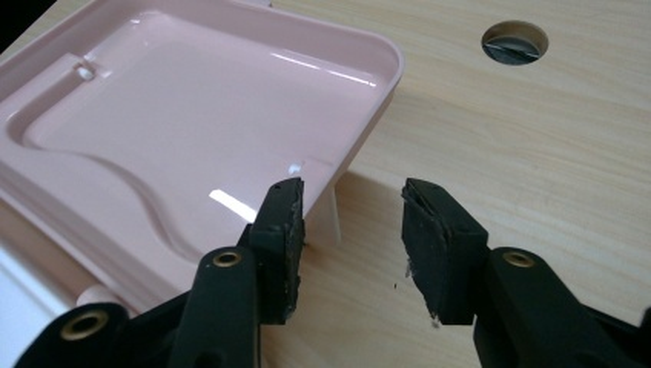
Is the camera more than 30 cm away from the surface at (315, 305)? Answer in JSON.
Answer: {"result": false}
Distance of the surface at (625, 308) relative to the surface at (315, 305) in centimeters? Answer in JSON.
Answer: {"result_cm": 17.6}
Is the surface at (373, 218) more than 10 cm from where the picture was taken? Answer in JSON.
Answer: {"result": true}
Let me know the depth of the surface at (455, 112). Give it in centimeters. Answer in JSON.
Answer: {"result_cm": 25.3}
